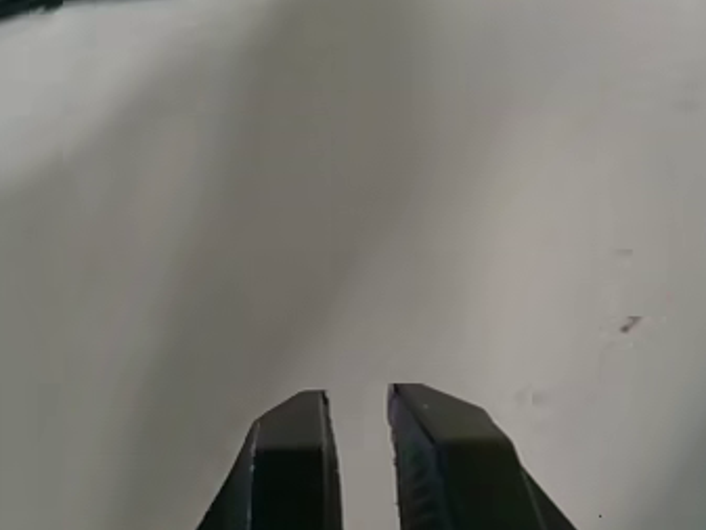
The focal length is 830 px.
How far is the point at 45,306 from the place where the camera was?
21.5 centimetres

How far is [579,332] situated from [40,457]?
0.441ft

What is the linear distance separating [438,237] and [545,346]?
0.039m

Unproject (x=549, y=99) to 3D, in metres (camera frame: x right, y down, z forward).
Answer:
(0.054, -0.045, 0.234)

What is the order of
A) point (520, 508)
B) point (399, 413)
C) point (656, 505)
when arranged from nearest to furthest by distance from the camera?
point (520, 508) < point (399, 413) < point (656, 505)

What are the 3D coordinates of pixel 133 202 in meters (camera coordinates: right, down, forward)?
(-0.060, -0.017, 0.226)

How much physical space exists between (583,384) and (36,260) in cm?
14.5

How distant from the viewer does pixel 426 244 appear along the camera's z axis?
0.215 m

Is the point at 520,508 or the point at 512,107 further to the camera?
the point at 512,107

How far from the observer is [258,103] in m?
0.236

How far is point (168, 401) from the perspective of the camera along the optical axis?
0.200 m

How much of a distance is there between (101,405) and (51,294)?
3.6 centimetres

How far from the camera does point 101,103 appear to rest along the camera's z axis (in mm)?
235

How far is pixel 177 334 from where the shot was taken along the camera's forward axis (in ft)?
0.686

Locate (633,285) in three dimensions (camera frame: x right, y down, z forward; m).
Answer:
(0.068, 0.005, 0.204)

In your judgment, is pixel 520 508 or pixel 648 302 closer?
pixel 520 508

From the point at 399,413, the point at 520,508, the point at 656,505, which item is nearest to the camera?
the point at 520,508

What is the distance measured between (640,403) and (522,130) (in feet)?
0.264

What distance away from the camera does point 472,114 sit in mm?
233

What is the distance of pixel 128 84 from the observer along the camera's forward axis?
23.8 centimetres

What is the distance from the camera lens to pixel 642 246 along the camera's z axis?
0.688 ft
